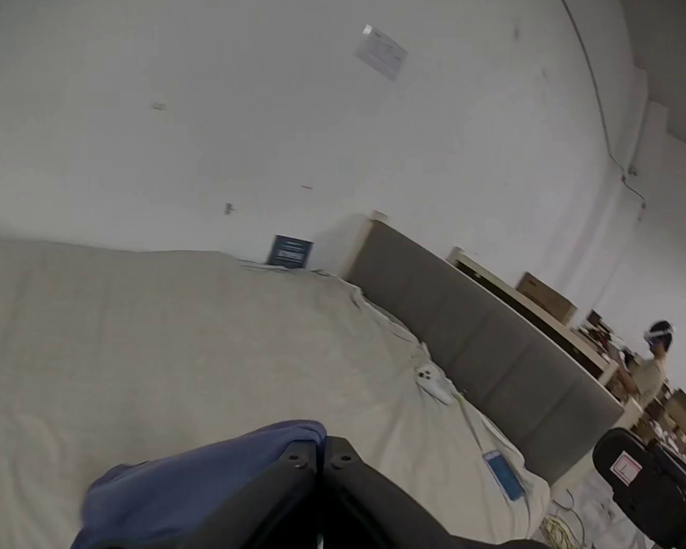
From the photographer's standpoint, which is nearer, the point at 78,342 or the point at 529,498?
the point at 78,342

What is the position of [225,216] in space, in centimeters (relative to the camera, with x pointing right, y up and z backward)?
(-42.0, 21.8, -100.9)

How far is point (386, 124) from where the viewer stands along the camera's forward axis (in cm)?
117.3

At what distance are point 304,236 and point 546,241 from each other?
2931 millimetres

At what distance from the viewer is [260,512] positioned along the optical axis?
0.182 ft

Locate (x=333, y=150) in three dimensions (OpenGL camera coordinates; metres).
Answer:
(-0.031, 0.490, -1.116)

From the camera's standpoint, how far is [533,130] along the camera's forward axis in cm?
173.9

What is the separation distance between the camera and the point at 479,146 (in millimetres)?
1527

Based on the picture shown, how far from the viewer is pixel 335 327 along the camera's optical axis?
879 mm

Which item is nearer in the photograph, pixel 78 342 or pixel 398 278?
pixel 78 342

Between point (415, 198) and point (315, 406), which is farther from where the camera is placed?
point (415, 198)

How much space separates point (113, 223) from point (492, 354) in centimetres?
124.9

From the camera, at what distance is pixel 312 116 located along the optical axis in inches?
39.38

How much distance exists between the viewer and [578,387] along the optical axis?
56.3 cm

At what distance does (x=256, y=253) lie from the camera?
115.5cm

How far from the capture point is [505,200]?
194.9cm

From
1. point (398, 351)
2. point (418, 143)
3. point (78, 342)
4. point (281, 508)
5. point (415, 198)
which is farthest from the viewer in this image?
point (415, 198)

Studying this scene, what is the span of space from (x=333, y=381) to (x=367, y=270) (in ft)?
2.13

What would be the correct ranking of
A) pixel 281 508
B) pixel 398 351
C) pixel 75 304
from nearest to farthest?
pixel 281 508 → pixel 75 304 → pixel 398 351

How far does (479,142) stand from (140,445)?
1.90 m

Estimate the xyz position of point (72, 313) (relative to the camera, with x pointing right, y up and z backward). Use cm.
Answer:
(-57.4, -6.4, -45.2)

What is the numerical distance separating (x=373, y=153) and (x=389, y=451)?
111.5cm

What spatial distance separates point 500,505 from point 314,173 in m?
1.21
